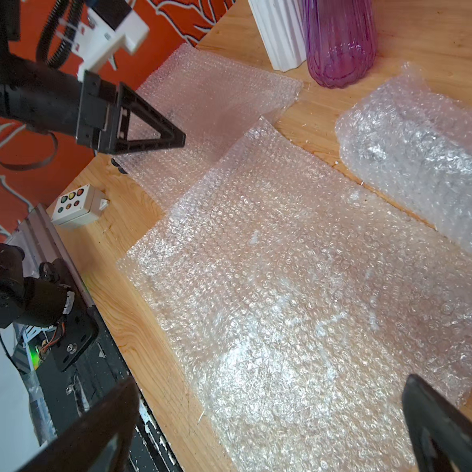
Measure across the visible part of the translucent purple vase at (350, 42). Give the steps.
Physical size ≈ 10.6 cm
Edge pixels: (305, 44), (376, 41)
Size in the image = √((376 − 305)² + (44 − 41)²) = 71 px
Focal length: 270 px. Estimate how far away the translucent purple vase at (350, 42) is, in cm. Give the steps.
Distance from the camera = focal length × physical size / size in the image = 270 × 10.6 / 71 = 40.3 cm
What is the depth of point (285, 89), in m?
0.47
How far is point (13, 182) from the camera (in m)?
0.58
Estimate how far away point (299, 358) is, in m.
0.29
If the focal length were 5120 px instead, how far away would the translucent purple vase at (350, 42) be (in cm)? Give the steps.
Distance from the camera = focal length × physical size / size in the image = 5120 × 10.6 / 71 = 764.4 cm
